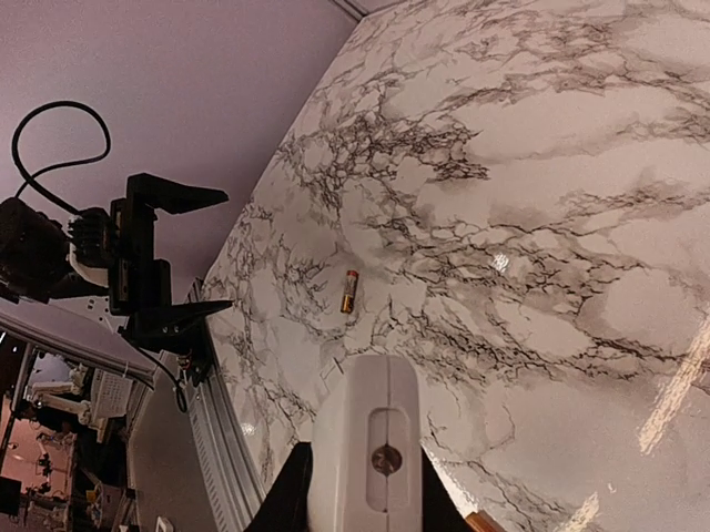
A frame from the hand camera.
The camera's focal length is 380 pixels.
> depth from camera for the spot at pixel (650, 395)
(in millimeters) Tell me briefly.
The spot at pixel (650, 395) has a depth from the camera of 148 mm.
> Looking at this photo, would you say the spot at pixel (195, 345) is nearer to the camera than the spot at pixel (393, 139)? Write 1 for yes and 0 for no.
0
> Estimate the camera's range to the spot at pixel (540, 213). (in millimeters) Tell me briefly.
The distance from the camera to the spot at pixel (540, 213) is 247 mm.
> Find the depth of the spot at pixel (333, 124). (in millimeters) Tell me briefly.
From the viewpoint of this photo, the spot at pixel (333, 124) is 584 mm away.
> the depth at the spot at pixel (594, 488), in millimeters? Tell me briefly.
In camera coordinates, the spot at pixel (594, 488) has a depth of 150 mm.
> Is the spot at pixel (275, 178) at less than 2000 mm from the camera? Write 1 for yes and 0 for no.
1
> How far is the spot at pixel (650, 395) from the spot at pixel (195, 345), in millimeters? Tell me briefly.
From the spot at pixel (650, 395) to the spot at pixel (195, 345) it is 658 mm.
